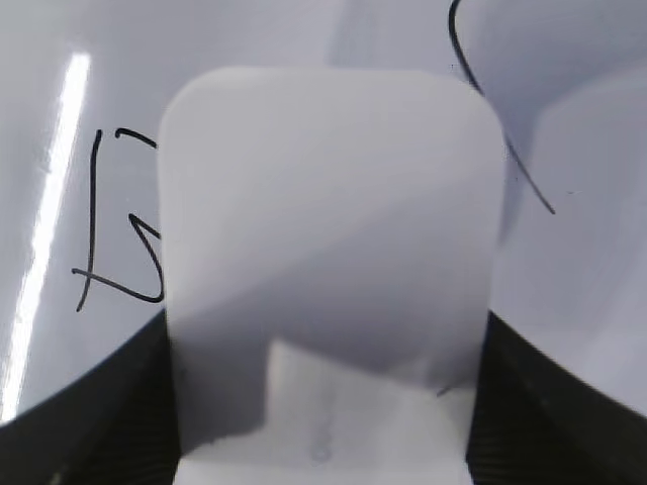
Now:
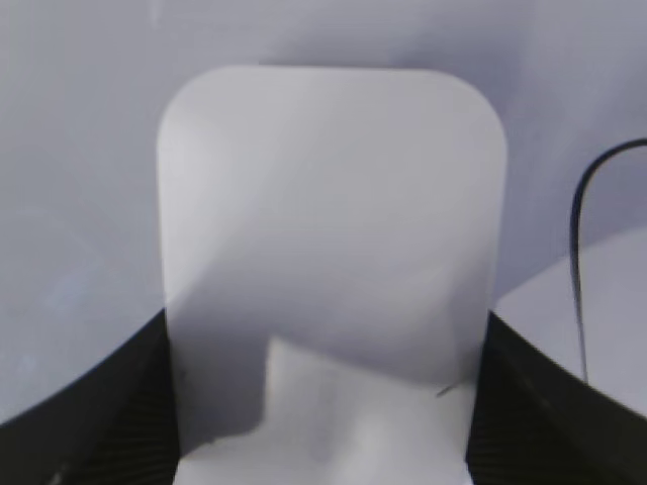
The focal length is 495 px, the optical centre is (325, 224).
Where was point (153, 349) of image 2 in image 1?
on the gripper
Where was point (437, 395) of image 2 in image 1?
moved
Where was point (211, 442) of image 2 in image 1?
moved
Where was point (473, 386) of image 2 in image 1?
on the gripper
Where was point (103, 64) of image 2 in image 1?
[162, 36]
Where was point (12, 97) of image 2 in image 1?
[123, 67]
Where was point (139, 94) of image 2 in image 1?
[182, 47]
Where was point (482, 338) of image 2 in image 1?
on the gripper
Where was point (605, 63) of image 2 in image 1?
out of view
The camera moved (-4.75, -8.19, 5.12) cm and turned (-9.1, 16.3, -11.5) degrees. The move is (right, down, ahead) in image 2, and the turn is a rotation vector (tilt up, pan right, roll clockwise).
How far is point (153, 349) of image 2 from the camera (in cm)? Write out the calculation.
Same point in image 1: it moves with the camera, so can't triangulate
Depth ≈ 9.1 cm
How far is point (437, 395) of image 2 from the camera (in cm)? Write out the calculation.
Same point in image 1: it moved, so can't triangulate
Depth ≈ 9.7 cm
